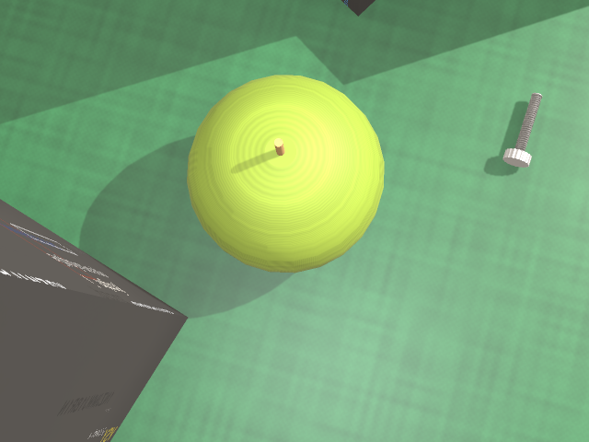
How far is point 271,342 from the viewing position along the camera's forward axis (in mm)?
277

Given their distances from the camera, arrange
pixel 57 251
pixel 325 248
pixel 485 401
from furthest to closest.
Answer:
pixel 485 401
pixel 325 248
pixel 57 251

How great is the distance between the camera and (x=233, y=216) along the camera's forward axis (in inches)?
9.14

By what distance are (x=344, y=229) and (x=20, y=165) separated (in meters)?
0.134

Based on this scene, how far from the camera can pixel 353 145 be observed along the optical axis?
23.3cm

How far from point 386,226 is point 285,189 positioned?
0.068 m

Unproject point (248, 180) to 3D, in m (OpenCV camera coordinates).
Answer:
(-0.014, -0.012, 0.227)

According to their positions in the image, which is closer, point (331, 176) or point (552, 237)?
point (331, 176)

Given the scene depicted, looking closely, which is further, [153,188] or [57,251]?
[153,188]

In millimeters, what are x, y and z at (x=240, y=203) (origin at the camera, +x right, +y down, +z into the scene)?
(-16, -5, 229)

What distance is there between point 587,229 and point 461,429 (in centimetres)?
8.5

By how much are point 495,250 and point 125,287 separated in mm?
133

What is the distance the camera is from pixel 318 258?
0.793 feet

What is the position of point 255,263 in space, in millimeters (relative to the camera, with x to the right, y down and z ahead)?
(-13, 14, 246)

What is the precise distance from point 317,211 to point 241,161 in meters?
0.027

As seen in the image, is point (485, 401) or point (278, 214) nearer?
point (278, 214)

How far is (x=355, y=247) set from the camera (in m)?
0.282

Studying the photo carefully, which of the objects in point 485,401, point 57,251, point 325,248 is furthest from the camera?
point 485,401

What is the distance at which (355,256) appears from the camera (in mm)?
281

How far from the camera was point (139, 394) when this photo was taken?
0.275m

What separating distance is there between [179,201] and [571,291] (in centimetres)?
14.7

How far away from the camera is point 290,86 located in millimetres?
238

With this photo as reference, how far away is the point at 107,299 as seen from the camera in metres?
0.176
